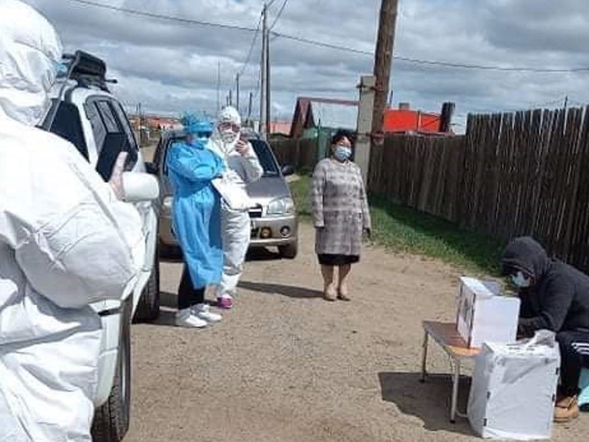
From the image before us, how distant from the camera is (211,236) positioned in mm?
7197

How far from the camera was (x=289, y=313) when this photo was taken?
7.94m

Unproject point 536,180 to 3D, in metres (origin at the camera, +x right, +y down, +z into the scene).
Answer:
(3.27, -0.54, 11.90)

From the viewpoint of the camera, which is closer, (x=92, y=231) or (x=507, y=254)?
(x=92, y=231)

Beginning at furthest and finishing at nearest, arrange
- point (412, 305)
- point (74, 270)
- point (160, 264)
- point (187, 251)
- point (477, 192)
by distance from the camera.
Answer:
point (477, 192)
point (160, 264)
point (412, 305)
point (187, 251)
point (74, 270)

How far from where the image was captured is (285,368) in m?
6.13

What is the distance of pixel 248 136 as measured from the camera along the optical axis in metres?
12.1

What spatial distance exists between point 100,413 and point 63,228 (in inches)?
97.9

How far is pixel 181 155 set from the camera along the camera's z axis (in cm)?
705

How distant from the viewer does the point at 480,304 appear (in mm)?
5132

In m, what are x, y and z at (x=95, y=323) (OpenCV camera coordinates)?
(-0.48, 0.25, 2.17)

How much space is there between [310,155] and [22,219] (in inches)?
1336

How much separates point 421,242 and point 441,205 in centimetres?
391

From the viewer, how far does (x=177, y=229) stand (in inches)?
276

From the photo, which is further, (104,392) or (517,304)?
(517,304)

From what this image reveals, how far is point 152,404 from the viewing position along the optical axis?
17.2 ft

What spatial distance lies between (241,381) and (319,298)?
9.78 ft

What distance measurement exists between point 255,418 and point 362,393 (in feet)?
2.84

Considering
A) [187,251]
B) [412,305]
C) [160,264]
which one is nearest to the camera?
[187,251]

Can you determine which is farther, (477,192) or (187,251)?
(477,192)

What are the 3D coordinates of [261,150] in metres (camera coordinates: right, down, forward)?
(-0.45, -0.96, 12.11)

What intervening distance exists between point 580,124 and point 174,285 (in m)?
5.22

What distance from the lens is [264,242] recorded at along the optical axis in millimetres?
10973
